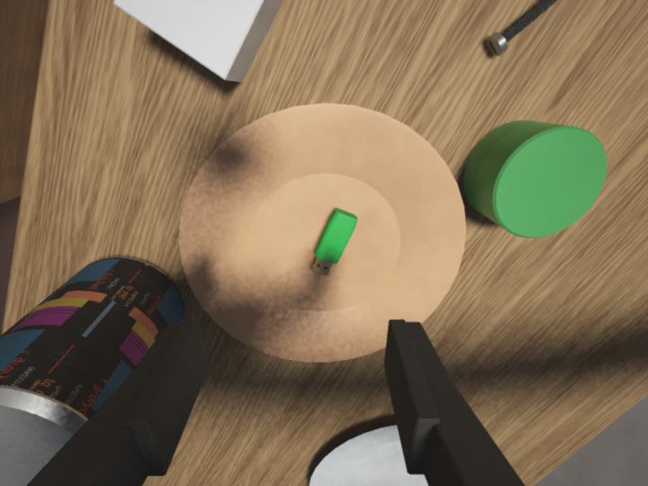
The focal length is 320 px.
> Does the extended centerline of the gripper come within 3 centimetres of the plate at <285, 214>?
1) No
2) Yes
2
> Does pointing the jaws straight at the can at <76, 356> require an upward or a downward shift in the gripper camera image?
1) down
2) up
1
> How far is the spot at <325, 394> in front of your fingers, counting only the direction they point?
1) 15.6 centimetres
2) 10.9 centimetres
2
> Tell me the horizontal and vertical moves to align the end effector with the plate at <367, 463>.
1) right by 5.4 centimetres, down by 25.8 centimetres
2) left by 5.4 centimetres, up by 25.8 centimetres
3) left by 5.4 centimetres, down by 25.8 centimetres
4) right by 5.4 centimetres, up by 25.8 centimetres
1
